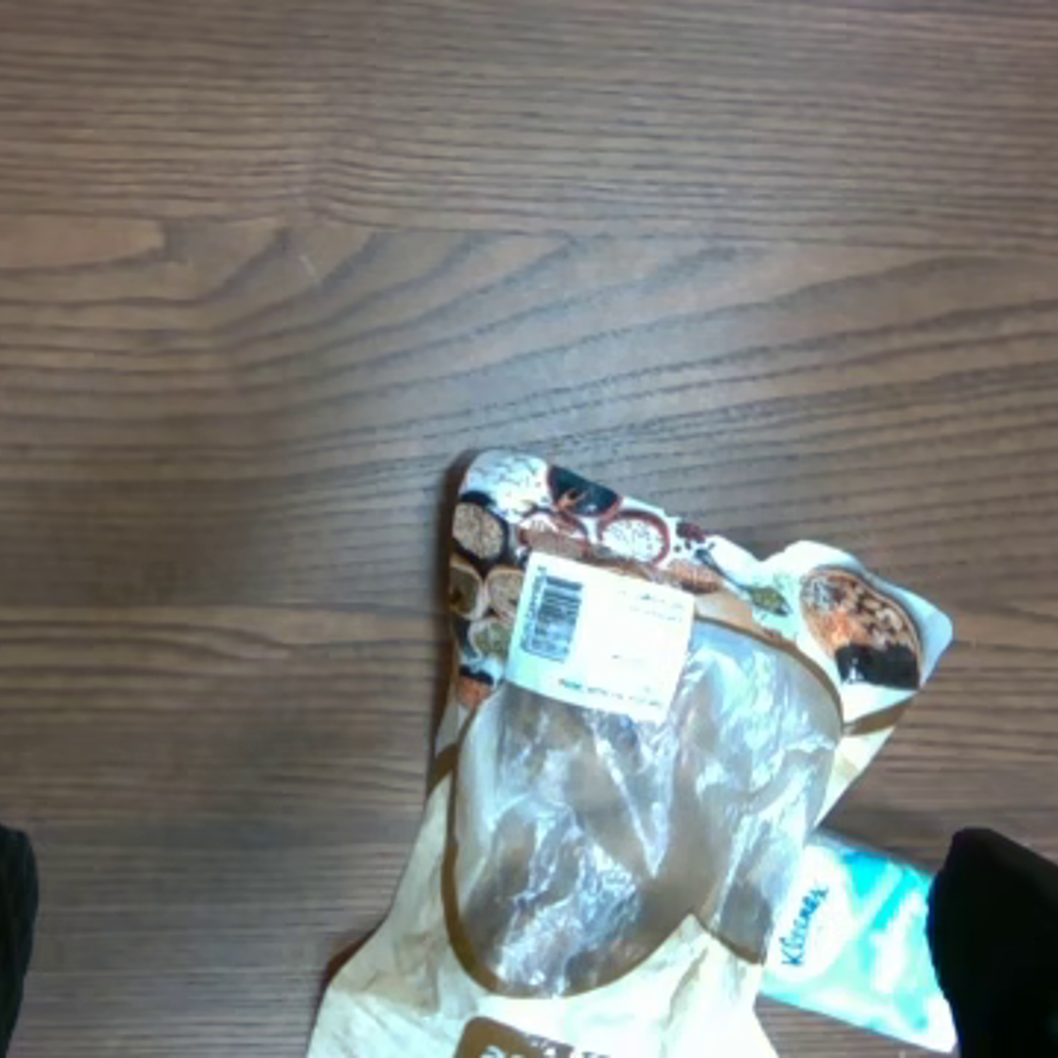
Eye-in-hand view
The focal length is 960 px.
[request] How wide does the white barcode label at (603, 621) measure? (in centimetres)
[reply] Around 4.8 cm, I'd say.
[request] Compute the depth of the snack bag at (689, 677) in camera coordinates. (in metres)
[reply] Close to 0.272 m.
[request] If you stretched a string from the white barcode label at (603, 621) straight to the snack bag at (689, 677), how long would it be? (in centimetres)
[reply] I get 2.9 cm.
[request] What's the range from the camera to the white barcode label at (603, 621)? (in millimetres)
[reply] That's 271 mm.
